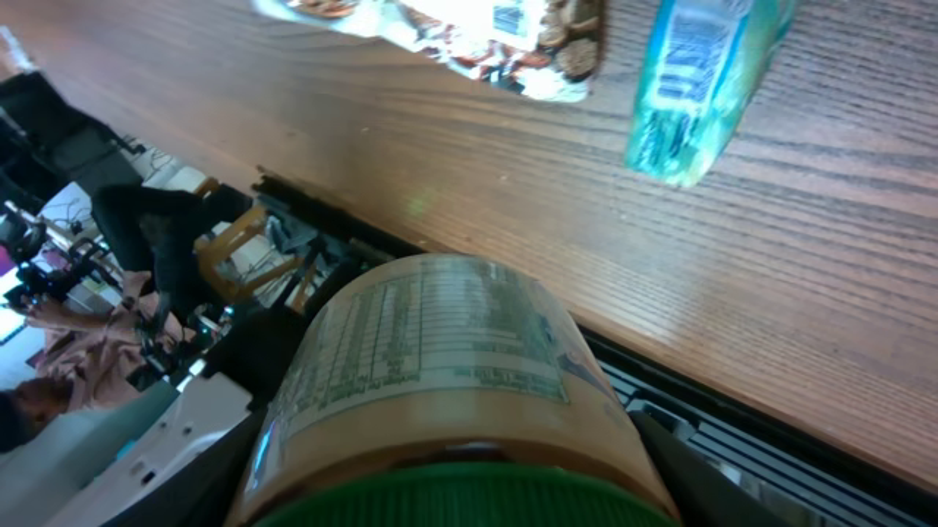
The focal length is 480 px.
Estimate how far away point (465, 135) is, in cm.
27.2
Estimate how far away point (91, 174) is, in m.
3.315
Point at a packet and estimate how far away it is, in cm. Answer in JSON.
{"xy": [714, 41], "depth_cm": 11.9}
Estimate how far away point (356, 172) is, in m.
0.368
